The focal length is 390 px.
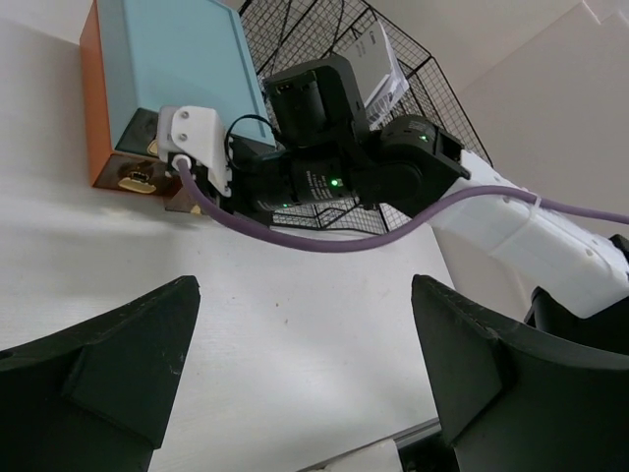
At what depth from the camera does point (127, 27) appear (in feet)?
1.241

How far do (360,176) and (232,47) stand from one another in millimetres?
300

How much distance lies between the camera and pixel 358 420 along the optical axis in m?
0.552

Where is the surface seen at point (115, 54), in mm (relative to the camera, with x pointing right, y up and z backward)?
(-211, 196, -398)

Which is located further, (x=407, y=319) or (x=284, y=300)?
(x=407, y=319)

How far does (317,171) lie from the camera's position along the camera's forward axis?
330mm

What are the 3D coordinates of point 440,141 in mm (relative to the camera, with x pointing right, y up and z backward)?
(105, 85, -325)

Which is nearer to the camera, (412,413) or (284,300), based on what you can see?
(284,300)

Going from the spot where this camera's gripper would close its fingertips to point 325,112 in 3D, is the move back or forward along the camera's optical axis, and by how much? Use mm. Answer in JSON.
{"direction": "forward", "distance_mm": 158}

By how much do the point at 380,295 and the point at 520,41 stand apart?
0.688 metres

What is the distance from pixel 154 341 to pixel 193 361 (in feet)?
1.134

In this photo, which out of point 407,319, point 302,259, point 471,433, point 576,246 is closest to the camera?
point 471,433

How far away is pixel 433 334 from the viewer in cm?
12.0

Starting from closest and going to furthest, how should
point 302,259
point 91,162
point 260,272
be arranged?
point 91,162
point 260,272
point 302,259

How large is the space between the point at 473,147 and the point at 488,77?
0.177 metres

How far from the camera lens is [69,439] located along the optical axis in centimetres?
7.3

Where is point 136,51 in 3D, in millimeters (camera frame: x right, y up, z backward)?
(-176, 184, -369)

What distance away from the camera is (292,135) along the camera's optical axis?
318 mm

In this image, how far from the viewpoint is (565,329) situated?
35.7 cm

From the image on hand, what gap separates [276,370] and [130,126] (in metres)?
0.330

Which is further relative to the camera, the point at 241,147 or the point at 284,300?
the point at 284,300

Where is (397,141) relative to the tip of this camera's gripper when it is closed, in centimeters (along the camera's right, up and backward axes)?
(6.9, 9.5, -15.2)

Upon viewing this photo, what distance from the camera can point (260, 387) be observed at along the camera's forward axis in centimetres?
46.9

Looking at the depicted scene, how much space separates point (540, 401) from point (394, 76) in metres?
0.522

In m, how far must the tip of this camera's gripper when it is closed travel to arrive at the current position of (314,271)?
0.480

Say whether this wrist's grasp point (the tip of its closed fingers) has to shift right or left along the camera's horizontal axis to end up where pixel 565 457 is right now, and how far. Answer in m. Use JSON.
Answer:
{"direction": "right", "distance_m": 0.047}

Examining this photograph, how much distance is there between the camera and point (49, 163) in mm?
414
